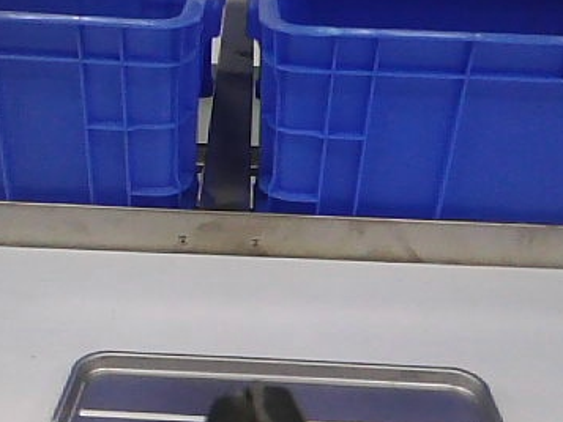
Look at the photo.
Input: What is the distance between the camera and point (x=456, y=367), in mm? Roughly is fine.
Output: 459
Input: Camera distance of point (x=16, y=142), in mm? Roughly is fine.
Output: 566
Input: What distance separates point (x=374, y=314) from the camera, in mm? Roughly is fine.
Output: 533
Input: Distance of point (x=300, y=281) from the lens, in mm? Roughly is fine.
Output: 569
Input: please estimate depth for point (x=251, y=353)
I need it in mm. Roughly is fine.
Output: 480
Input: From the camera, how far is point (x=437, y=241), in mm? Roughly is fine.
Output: 605
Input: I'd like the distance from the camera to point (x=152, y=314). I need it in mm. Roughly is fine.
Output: 514
